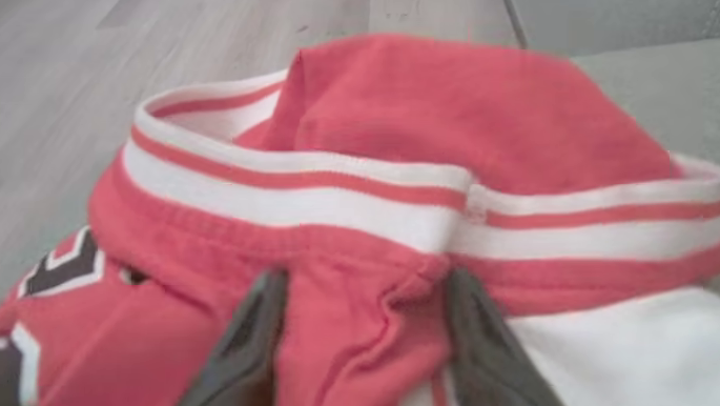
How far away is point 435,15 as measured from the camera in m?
1.141

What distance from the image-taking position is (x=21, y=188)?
916 mm

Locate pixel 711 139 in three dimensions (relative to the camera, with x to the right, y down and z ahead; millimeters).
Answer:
(114, -21, 166)

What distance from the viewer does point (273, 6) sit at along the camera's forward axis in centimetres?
130.7

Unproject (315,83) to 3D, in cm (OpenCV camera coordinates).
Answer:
(-1.2, -3.4, 15.1)

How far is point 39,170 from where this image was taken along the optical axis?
951 mm

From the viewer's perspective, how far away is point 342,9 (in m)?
1.228

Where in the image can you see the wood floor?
(114, 5)

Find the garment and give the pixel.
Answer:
(418, 122)

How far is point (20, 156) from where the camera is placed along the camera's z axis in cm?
100.0

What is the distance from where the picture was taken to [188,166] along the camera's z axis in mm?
133

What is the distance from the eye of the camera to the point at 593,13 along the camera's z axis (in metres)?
0.475

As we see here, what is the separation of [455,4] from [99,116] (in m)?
0.788
